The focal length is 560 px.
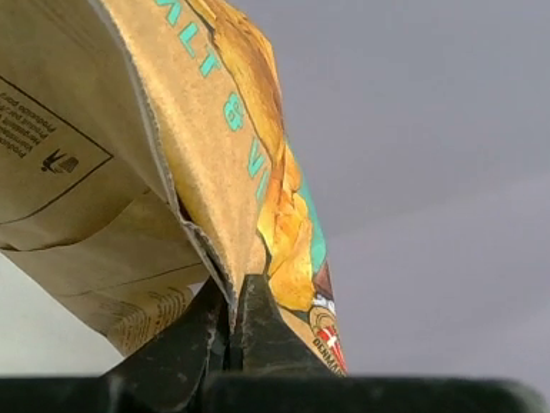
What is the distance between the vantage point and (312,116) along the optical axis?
797 millimetres

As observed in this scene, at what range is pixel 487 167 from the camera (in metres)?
0.89

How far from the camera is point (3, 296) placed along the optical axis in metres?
0.64

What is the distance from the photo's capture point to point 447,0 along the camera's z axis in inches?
24.87

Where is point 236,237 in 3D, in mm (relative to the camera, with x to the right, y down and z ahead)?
(-9, 7, 124)

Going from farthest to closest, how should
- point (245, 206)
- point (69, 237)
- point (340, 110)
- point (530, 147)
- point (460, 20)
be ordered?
point (530, 147) > point (340, 110) > point (460, 20) > point (69, 237) > point (245, 206)

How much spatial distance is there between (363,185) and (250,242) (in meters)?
0.81

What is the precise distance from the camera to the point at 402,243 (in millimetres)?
986

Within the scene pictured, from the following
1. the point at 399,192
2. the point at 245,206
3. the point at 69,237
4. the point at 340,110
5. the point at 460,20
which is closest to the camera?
the point at 245,206

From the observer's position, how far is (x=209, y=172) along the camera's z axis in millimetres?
115

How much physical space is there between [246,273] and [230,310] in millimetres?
21

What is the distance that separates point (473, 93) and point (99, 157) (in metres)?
0.70

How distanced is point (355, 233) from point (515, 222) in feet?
0.93

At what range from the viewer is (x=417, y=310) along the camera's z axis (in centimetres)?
91.4

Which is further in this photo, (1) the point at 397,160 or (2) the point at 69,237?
(1) the point at 397,160

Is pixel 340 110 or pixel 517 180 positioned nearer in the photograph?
pixel 340 110

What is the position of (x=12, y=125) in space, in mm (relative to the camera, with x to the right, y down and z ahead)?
(-61, -19, 128)

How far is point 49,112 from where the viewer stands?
126 millimetres

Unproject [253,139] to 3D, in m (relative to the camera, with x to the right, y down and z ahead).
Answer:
(-0.005, -0.017, 0.141)

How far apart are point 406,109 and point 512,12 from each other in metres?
0.18

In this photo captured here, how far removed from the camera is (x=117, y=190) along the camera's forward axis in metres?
0.14

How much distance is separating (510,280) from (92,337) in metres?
0.61

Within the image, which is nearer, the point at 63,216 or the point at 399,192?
the point at 63,216
